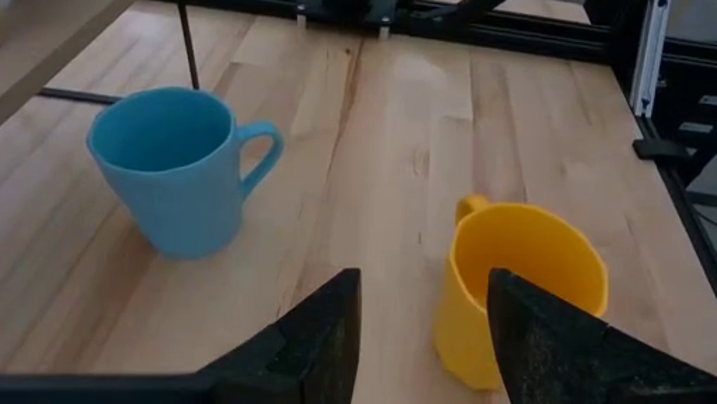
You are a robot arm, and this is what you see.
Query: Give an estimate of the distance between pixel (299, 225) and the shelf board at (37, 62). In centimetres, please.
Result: 19.5 centimetres
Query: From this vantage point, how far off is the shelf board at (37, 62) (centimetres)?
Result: 25.4 centimetres
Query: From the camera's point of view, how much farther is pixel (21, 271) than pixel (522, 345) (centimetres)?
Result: 24.6 centimetres
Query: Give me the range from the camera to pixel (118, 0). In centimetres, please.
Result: 31.5 centimetres
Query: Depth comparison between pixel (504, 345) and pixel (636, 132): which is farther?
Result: pixel (636, 132)
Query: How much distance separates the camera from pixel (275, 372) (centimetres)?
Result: 6.1 centimetres
